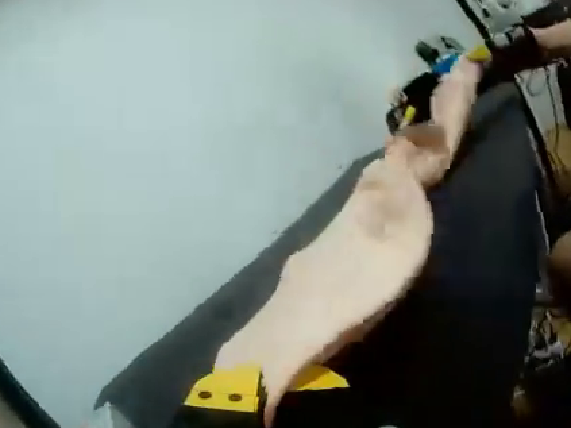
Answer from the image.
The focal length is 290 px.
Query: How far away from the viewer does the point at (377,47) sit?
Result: 1497 mm
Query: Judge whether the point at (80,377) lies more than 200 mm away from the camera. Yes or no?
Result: Yes
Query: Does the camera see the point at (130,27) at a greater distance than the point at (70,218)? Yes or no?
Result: Yes
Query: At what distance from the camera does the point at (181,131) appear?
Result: 774 mm
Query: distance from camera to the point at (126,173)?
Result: 668 mm
